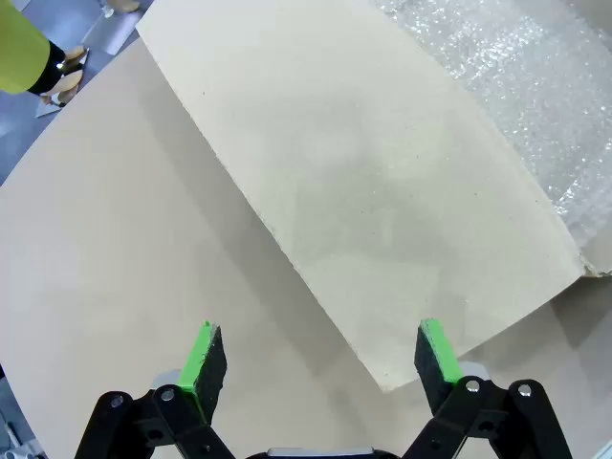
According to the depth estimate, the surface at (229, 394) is 25 cm from the camera.
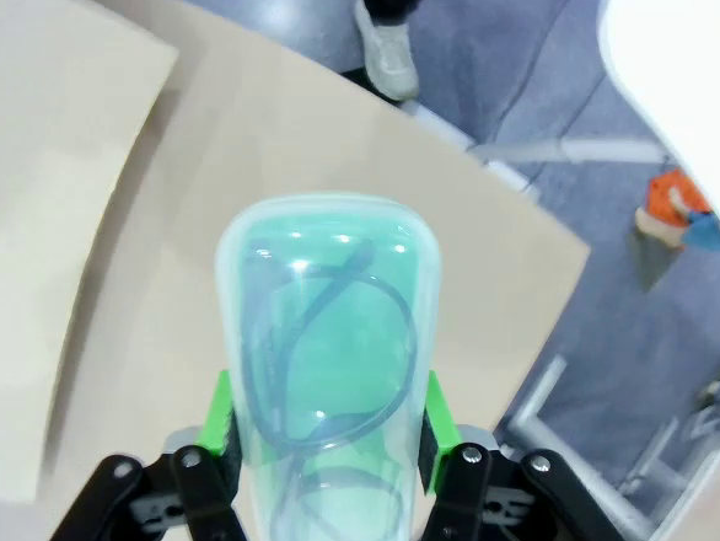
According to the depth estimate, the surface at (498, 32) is 115 cm from the camera.
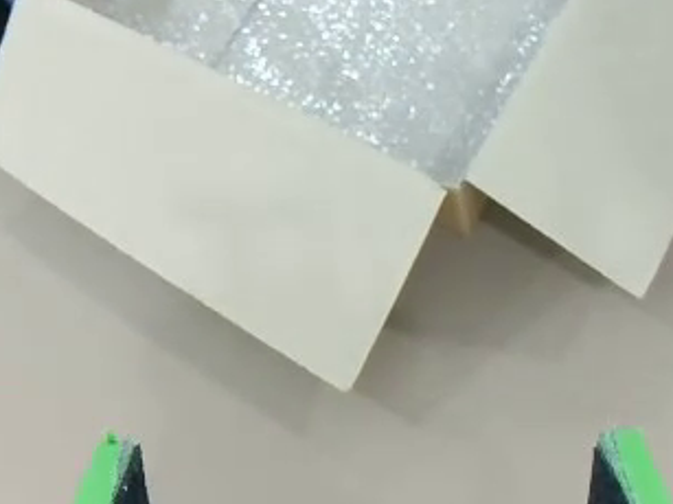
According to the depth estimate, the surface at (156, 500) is 50 cm from the camera.
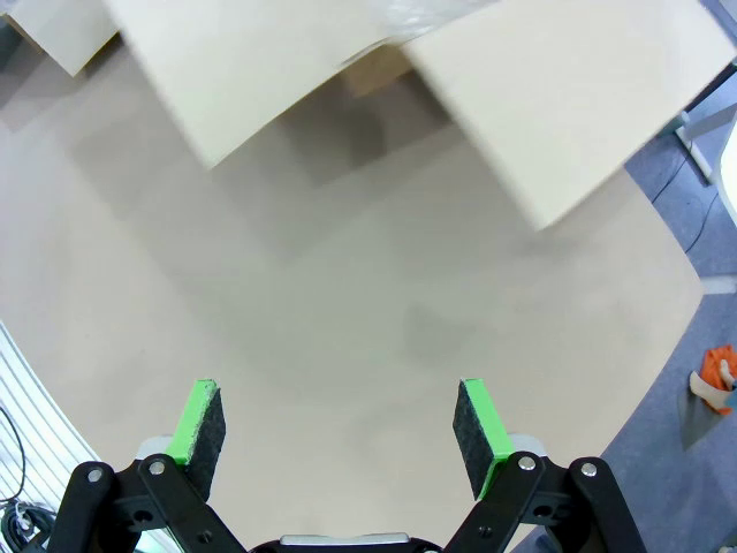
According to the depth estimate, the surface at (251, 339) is 35 cm from the camera.
